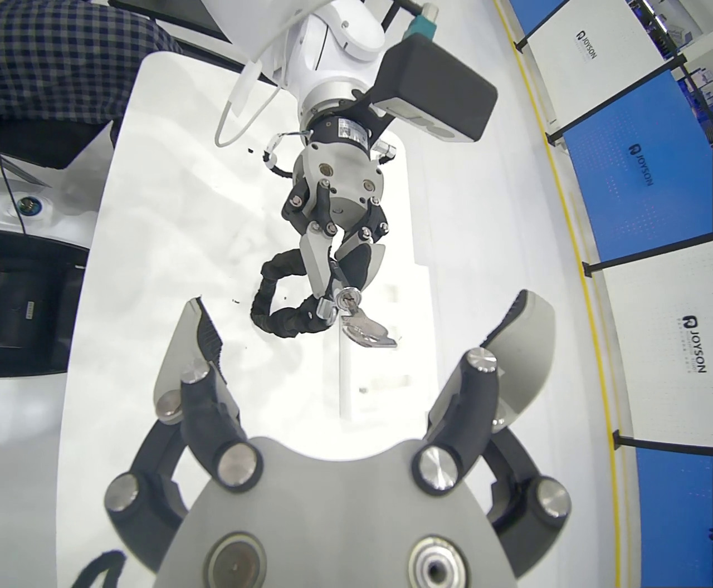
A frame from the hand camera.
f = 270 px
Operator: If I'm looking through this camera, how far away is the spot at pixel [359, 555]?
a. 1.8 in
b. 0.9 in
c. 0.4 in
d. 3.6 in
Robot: a
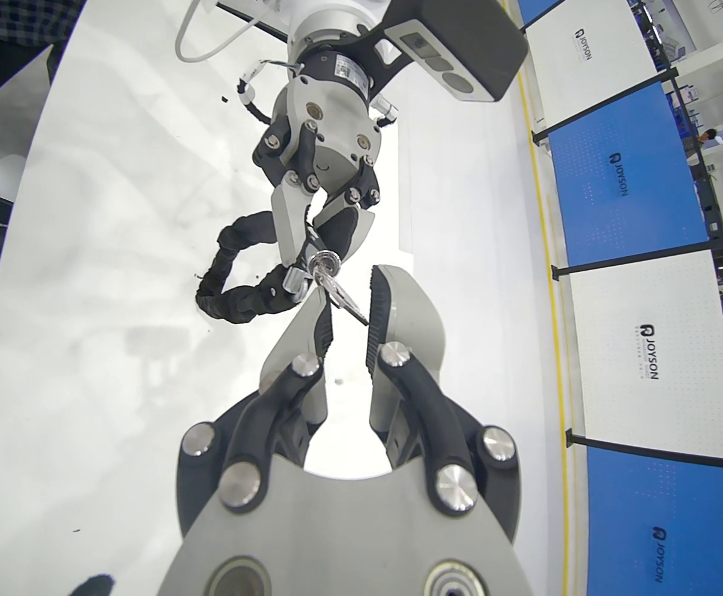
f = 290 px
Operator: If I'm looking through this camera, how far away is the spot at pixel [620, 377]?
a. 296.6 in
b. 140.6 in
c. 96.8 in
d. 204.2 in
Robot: c
